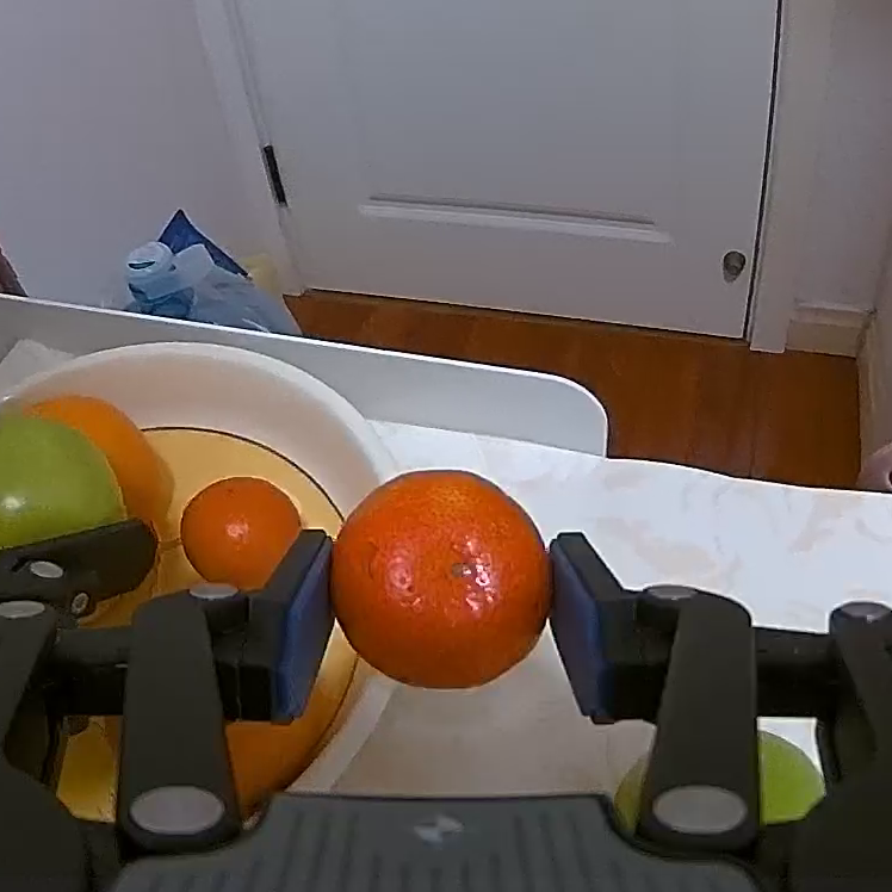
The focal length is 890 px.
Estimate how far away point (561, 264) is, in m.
1.39
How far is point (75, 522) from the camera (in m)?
0.19
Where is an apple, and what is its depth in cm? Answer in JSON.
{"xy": [6, 478], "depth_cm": 18.8}
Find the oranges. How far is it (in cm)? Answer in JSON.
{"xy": [239, 527], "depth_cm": 25.7}
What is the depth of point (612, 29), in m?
1.08
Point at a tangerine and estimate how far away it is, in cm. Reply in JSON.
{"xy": [443, 576], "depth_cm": 12.4}
